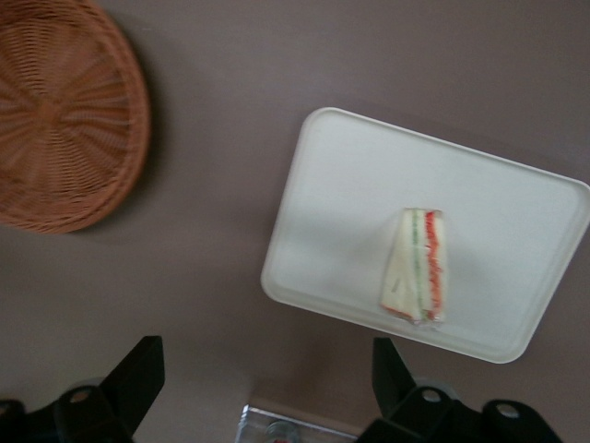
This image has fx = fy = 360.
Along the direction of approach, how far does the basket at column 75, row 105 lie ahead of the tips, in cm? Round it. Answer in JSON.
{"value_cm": 31}
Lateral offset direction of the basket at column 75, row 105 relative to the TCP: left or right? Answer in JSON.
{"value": "left"}
